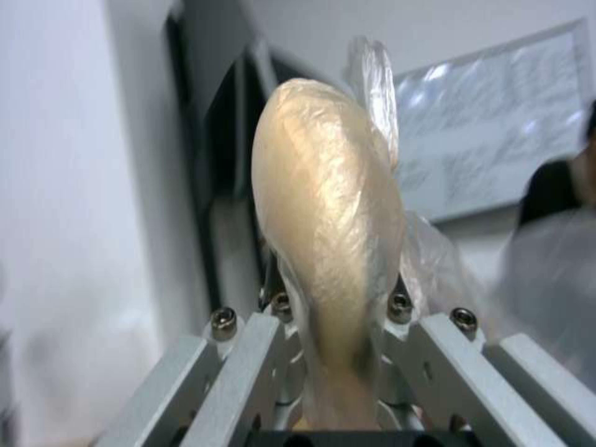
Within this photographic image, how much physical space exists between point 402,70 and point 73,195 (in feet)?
7.427

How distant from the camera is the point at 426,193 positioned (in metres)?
2.323

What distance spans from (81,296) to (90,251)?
9.1 cm

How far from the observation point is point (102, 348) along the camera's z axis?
2.265 feet

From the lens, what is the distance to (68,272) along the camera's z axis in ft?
2.389

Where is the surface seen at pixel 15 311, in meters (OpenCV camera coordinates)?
(-0.718, 0.163, 0.754)

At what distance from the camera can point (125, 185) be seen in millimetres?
698

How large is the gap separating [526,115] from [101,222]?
264.6 centimetres

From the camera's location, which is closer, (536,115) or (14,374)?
(14,374)

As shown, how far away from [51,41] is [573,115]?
115.31 inches

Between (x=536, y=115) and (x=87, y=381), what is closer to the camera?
(x=87, y=381)

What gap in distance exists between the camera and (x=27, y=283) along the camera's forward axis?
29.30 inches

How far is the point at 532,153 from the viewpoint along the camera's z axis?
2204 millimetres

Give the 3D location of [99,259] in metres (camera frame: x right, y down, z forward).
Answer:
(-0.479, 0.062, 0.716)

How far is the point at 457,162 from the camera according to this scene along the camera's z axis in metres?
2.265

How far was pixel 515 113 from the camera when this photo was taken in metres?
2.186

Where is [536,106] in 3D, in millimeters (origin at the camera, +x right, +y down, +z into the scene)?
(1707, -645, 2167)

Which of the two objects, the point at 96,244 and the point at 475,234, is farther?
the point at 475,234

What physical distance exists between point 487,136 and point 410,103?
0.594 m

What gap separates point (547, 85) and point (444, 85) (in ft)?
2.303

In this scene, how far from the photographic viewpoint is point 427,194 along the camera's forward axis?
91.40 inches
